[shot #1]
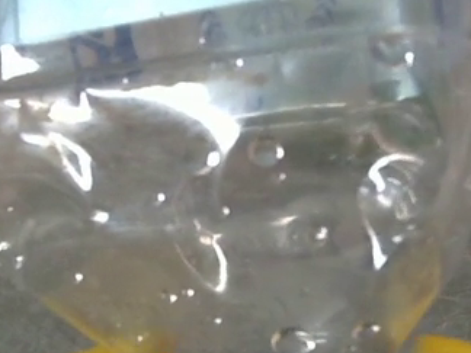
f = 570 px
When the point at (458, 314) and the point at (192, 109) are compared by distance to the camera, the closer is the point at (192, 109).
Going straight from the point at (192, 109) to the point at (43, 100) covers 17 millimetres.
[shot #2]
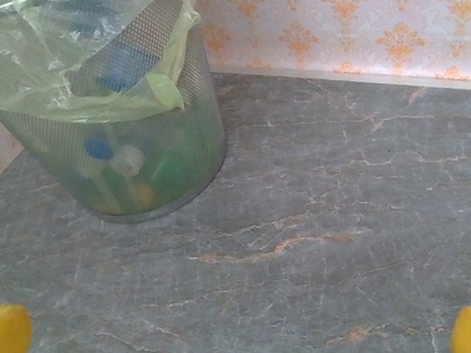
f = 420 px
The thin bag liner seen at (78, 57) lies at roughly 294 millimetres from the camera.
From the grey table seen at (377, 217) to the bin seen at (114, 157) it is 271 millimetres.
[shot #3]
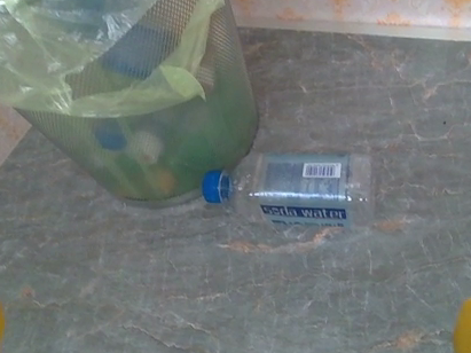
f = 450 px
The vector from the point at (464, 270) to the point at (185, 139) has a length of 260 millimetres.
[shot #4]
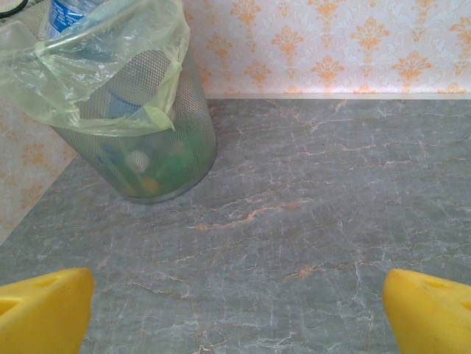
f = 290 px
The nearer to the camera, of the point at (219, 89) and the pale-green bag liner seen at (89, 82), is the pale-green bag liner seen at (89, 82).
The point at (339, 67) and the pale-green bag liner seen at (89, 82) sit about 444 millimetres from each other.
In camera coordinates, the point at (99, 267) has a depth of 437 millimetres.
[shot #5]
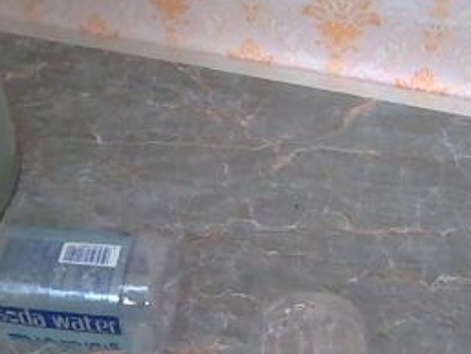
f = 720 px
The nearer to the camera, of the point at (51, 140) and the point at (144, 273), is the point at (144, 273).
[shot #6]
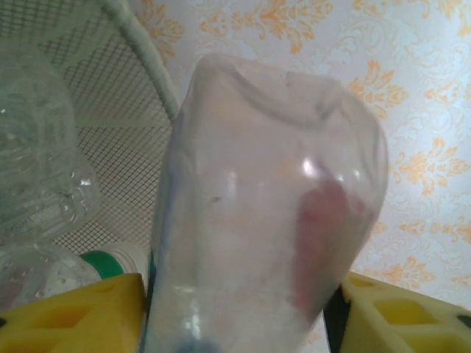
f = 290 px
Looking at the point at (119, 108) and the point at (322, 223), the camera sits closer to the point at (322, 223).
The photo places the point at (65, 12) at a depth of 101 millimetres.
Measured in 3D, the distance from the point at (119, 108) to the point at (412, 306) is 146 millimetres.
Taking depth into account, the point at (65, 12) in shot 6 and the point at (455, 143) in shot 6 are 298 millimetres apart.
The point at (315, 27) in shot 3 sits 591 millimetres from the camera.
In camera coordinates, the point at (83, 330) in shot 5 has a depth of 382 millimetres.
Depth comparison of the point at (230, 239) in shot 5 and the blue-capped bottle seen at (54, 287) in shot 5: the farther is the point at (230, 239) in shot 5.
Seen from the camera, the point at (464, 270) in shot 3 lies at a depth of 372 millimetres.
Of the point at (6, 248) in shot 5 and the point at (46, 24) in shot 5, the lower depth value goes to the point at (6, 248) in shot 5.
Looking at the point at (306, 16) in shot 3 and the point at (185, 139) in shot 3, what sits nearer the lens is the point at (185, 139) in shot 3.
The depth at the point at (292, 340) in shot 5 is 341 millimetres.
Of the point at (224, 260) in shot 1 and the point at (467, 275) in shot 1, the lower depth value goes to the point at (224, 260) in shot 1.
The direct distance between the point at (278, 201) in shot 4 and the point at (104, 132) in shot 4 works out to 253 millimetres.
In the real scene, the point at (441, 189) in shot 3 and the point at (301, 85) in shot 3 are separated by 202 millimetres, point to point.
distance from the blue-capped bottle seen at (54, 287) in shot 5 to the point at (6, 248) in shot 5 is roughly 41 millimetres
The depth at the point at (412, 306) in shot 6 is 68 millimetres.
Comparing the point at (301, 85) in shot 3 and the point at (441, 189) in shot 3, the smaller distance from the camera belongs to the point at (441, 189) in shot 3.
